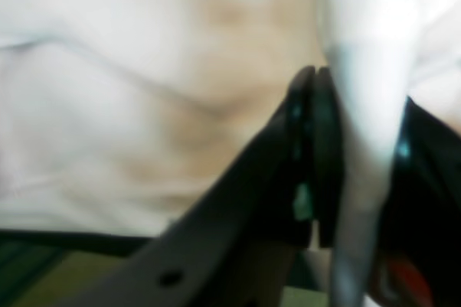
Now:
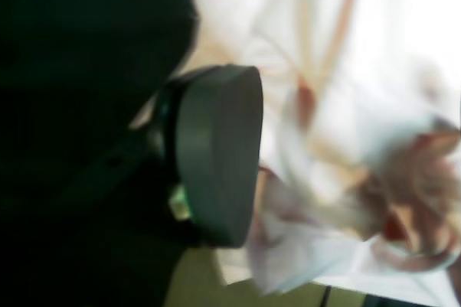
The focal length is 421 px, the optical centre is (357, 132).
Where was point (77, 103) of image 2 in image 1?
out of view
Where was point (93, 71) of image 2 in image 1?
out of view
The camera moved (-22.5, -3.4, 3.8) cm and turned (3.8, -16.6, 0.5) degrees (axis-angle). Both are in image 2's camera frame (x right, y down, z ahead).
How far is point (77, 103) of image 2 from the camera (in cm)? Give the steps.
Same point in image 1: out of view, so can't triangulate
Depth by eye ≈ 27.6 cm
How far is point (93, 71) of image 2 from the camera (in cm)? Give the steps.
Same point in image 1: out of view, so can't triangulate
Depth by eye ≈ 26.5 cm
